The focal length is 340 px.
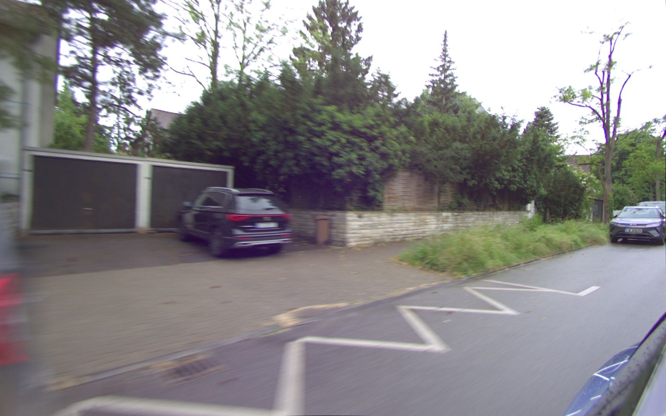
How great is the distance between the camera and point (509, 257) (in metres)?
9.01

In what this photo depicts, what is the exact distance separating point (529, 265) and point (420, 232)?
465cm

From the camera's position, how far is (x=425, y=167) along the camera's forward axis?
14088 millimetres

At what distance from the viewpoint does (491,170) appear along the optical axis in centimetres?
1522

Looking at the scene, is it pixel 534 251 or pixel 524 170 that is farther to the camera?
pixel 524 170

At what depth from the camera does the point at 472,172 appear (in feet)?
50.7

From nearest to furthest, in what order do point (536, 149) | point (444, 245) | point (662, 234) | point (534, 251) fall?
point (444, 245) < point (534, 251) < point (662, 234) < point (536, 149)

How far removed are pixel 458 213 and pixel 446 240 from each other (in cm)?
721

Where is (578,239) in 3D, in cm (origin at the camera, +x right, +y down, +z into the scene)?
(971, 134, 1340)

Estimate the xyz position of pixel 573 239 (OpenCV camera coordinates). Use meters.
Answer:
(8.65, 1.21, 12.15)

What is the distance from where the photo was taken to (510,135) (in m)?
14.0

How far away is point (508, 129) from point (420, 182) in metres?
5.66

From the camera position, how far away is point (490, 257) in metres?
8.38

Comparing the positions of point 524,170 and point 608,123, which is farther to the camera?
point 608,123

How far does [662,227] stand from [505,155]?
662 cm

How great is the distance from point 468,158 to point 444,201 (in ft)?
6.89

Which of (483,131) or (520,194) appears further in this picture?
(520,194)

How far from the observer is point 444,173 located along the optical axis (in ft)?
46.6

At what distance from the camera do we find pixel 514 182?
57.5ft

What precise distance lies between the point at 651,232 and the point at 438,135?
31.3 feet

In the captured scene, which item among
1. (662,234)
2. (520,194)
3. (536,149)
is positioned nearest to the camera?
(662,234)

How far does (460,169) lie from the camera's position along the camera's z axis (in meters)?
14.0

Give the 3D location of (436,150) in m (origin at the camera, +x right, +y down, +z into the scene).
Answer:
(4.88, -2.31, 15.56)
